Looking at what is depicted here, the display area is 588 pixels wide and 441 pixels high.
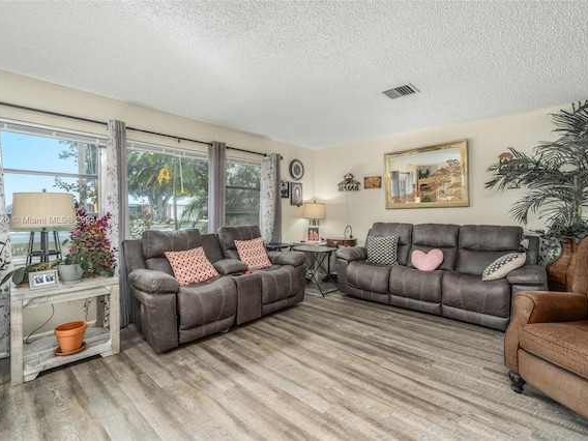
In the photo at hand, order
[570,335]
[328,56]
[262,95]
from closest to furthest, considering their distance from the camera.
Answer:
1. [570,335]
2. [328,56]
3. [262,95]

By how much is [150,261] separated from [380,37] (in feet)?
9.39

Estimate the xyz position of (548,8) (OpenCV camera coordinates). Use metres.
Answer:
(1.52, -1.27, 1.75)

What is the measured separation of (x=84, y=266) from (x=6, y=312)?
754 millimetres

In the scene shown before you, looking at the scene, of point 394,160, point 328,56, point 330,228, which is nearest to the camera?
point 328,56

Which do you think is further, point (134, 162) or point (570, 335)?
point (134, 162)

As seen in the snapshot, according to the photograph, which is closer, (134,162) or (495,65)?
(495,65)

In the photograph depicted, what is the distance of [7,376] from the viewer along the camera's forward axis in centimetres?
211

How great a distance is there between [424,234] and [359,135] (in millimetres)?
1848

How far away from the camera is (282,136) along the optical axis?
15.4ft

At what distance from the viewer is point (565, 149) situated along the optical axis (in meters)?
3.03

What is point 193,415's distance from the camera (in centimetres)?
168

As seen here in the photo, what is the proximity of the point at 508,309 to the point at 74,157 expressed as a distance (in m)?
4.57

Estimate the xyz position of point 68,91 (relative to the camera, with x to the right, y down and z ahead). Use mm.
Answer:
(-2213, -1267, 2870)

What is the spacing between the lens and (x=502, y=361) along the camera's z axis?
7.37 feet

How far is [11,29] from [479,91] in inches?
154

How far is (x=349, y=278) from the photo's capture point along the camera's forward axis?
3937 millimetres

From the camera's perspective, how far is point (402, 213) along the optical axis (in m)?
4.58

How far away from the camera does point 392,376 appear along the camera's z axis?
2064mm

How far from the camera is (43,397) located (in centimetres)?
186

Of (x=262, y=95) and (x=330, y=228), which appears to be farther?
(x=330, y=228)

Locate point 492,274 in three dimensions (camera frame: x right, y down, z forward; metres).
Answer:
(2.02, 0.55, 2.97)

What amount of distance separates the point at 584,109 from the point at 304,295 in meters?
3.88
